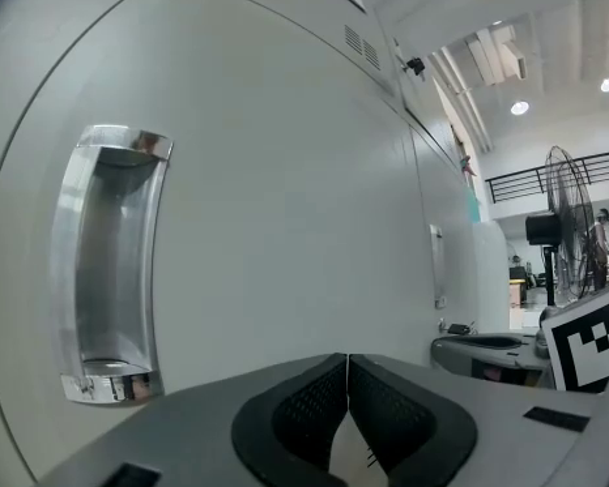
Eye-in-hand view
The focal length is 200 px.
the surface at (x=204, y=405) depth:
54 millimeters
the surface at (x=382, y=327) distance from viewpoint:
138 millimeters
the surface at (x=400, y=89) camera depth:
245 millimeters
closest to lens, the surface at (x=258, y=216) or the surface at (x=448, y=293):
The surface at (x=258, y=216)
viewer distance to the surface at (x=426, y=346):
173 millimeters
